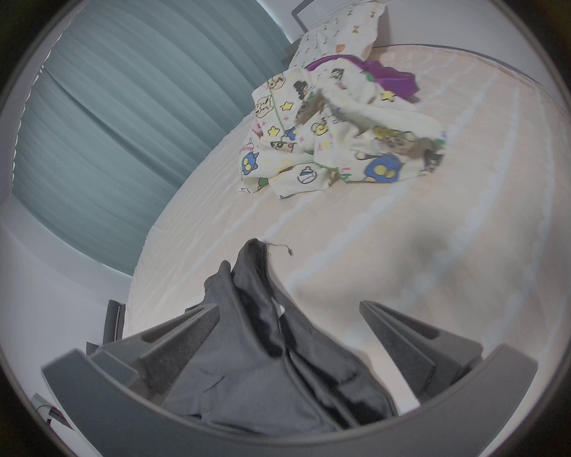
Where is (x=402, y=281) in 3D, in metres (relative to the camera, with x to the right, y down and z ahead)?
(0.087, 0.039, 0.095)

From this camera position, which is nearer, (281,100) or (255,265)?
(255,265)

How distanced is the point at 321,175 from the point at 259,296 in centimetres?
15.1

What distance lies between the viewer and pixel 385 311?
68 millimetres

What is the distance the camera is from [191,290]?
0.259m

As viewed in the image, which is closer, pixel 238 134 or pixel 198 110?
pixel 238 134

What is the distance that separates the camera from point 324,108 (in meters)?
0.161

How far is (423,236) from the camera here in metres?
0.102

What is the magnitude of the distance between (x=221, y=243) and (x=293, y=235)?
0.152 m

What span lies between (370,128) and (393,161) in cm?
4.5

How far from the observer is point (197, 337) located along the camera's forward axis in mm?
63

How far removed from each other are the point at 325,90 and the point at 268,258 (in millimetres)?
207

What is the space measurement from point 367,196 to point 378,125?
0.073 meters

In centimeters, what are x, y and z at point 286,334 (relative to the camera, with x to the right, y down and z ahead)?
(0.1, 9.9, 12.8)

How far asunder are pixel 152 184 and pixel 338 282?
67.85 inches

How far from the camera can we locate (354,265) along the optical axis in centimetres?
12.3

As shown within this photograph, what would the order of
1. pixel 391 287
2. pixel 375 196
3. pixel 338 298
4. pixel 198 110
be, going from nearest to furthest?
pixel 391 287 < pixel 338 298 < pixel 375 196 < pixel 198 110

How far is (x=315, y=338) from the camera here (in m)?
0.112

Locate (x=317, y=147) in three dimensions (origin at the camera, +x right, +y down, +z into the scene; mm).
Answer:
(39, -98, 172)

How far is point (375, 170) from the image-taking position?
0.448 ft

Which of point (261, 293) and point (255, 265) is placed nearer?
point (261, 293)

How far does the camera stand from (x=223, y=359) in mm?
125

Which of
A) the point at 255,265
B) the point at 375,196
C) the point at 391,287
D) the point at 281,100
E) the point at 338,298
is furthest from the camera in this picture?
the point at 281,100
